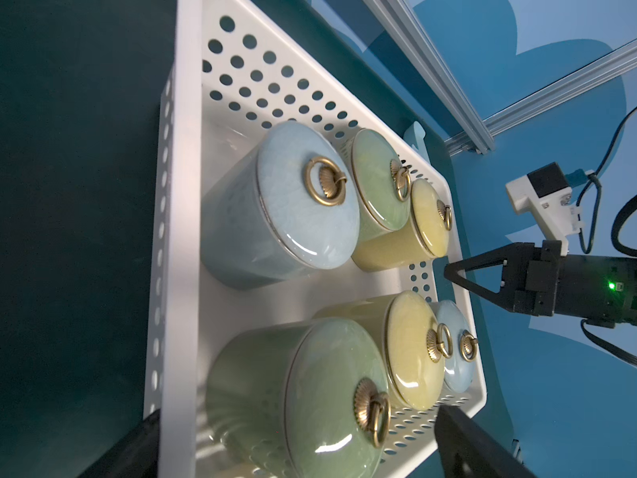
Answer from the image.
**Turning the image 90 degrees counterclockwise, in which half would the pale blue canister near (461, 364) land, bottom or top?**
top

**With only the camera's flash as light, would the pale blue canister near (461, 364) receive less flash light than the grey-blue tea canister near (280, 208)?**
yes

**If an editor dragged the two together until they overlapped, respecting occlusion by depth, which of the grey-blue tea canister near (280, 208) or the pale blue canister near (461, 364) would stay fully visible?**
the grey-blue tea canister

**In image coordinates where y increases downward, which object has the smaller y value: the grey-blue tea canister near (280, 208) or the green canister near (299, 407)?**
the grey-blue tea canister

**From the camera's view, which side of the grey-blue tea canister near (280, 208) faces away from the pale blue canister near (461, 364), left or right, so a sideways reach there won't hit the pale blue canister near (461, 364)?**
left

